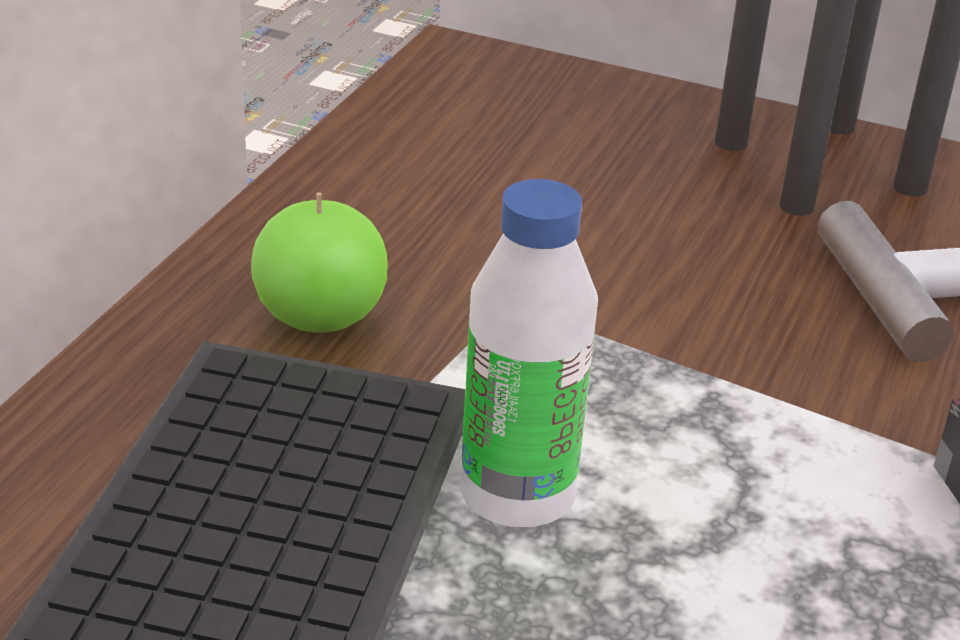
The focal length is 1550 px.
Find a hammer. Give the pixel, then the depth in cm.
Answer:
(895, 280), 77.0 cm

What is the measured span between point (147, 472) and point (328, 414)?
83mm

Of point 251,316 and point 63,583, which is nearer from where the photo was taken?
point 63,583

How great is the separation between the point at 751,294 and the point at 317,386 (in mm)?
243

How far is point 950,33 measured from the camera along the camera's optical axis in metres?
0.83

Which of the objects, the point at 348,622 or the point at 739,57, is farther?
the point at 739,57

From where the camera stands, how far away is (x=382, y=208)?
85.3 centimetres

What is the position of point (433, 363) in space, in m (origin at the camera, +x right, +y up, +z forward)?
(-0.022, -0.021, 0.738)

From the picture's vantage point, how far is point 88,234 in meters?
1.01

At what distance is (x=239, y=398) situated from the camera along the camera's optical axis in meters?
0.68

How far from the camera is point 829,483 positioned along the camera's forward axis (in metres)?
0.68

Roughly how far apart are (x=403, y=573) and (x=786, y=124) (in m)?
0.47

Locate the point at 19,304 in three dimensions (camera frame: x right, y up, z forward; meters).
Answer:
(-0.287, 0.010, 0.963)

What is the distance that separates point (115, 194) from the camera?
1.03 m

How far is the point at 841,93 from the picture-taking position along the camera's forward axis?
937 millimetres

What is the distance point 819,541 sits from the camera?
2.126 ft

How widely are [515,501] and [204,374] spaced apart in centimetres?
15.7

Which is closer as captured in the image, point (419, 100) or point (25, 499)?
point (25, 499)
